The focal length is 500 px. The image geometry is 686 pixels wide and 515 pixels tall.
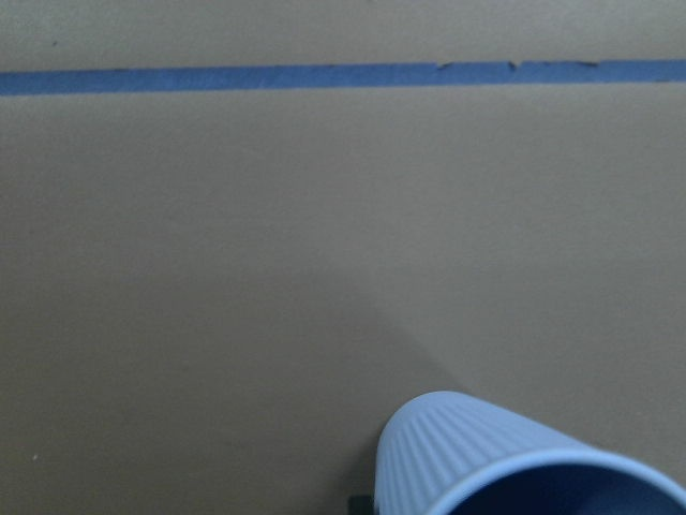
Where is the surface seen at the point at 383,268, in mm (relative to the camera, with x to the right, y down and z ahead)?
(17, 3, 210)

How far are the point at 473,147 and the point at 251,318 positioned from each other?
118 mm

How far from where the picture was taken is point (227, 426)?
20.7cm

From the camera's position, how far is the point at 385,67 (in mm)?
211

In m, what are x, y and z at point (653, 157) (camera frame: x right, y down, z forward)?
(0.132, -0.044, 0.212)

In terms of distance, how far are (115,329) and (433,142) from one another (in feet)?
0.507

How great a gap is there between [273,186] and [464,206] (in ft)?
0.265

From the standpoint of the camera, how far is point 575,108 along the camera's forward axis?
21.2cm

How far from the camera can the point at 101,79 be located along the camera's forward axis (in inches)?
8.22

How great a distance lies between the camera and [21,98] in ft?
0.682

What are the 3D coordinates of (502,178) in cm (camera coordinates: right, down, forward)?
(6.7, -3.5, 21.1)

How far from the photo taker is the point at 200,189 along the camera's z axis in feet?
0.685

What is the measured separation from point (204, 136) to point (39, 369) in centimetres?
11.9

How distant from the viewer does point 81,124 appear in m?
0.208

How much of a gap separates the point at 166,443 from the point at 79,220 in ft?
0.327

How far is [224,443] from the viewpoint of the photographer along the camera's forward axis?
0.207 meters

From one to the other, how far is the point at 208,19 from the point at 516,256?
0.164m

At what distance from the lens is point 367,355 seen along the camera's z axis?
0.209 metres
